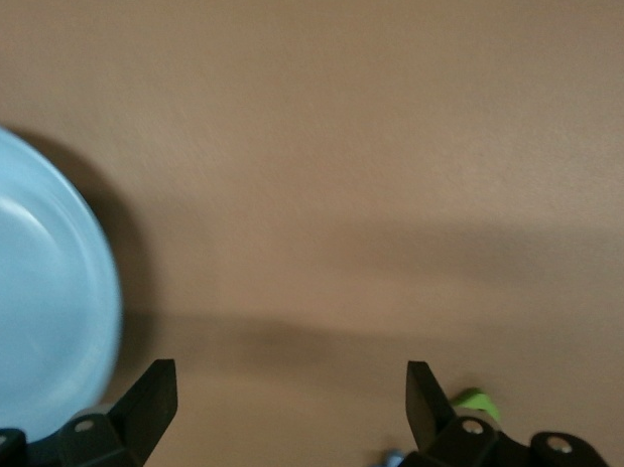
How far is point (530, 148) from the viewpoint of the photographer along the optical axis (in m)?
0.222

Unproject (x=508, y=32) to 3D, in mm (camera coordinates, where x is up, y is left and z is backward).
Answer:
(113, -110, -217)

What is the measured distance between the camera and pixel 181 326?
232 millimetres

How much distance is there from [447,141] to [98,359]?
22.9 centimetres

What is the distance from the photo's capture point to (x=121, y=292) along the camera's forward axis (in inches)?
9.02

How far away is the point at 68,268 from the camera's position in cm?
22.2

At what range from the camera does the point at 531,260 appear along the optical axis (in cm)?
22.9

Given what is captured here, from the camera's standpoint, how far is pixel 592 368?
0.236 meters

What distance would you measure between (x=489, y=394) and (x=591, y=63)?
0.202 metres

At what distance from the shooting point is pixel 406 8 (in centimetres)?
21.5

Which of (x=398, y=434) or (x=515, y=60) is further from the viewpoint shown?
(x=398, y=434)

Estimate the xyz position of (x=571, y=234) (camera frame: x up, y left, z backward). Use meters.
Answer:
(0.000, -0.153, -0.227)

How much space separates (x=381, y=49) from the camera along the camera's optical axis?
217mm

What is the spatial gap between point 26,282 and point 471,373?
26.8 cm

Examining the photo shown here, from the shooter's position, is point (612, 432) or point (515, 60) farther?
point (612, 432)

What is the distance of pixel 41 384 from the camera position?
0.227 m

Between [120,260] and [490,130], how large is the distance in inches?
8.90

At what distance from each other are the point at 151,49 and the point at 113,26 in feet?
0.079

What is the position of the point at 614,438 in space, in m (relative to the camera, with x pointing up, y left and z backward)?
(-0.128, -0.189, -0.240)

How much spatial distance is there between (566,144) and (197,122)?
0.693ft
